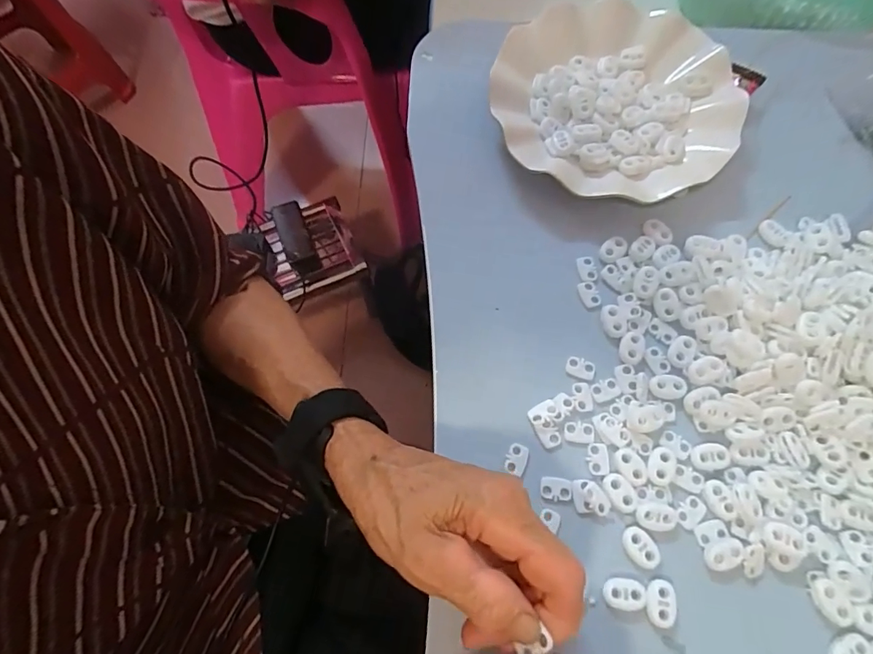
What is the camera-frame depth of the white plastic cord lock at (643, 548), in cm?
25.5
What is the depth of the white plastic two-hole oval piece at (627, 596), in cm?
24.8
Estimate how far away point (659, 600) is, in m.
0.244
